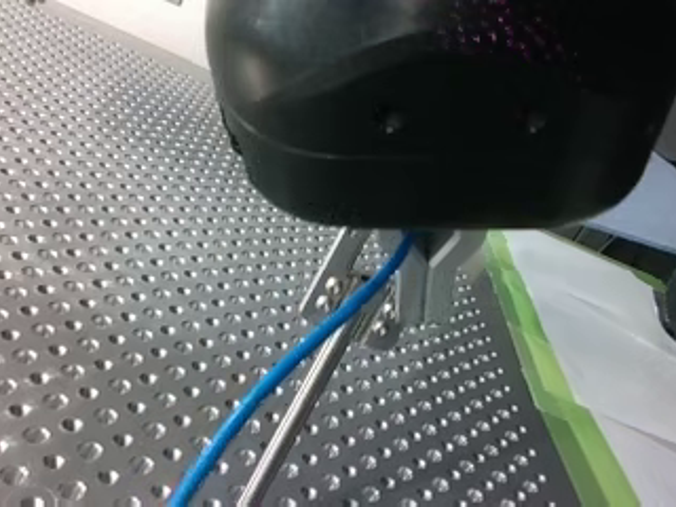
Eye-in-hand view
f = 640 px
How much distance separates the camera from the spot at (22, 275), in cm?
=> 32.4
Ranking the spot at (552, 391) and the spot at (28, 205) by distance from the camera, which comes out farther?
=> spot at (552, 391)
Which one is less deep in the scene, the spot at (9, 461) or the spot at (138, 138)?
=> spot at (9, 461)
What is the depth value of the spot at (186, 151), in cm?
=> 54.8
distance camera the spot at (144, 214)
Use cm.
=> 42.7
